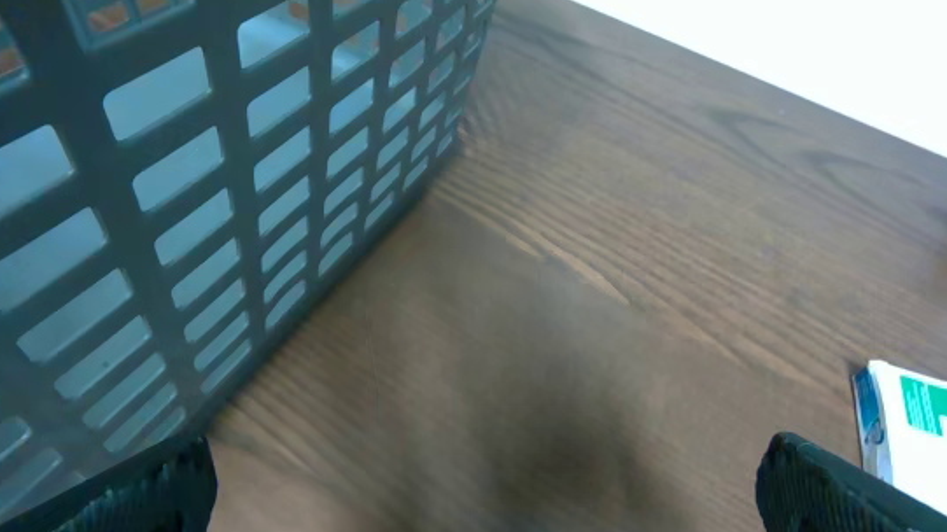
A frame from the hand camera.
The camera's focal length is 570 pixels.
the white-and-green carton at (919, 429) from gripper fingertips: 313 millimeters
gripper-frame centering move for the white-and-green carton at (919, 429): right by 232 millimeters; down by 138 millimeters
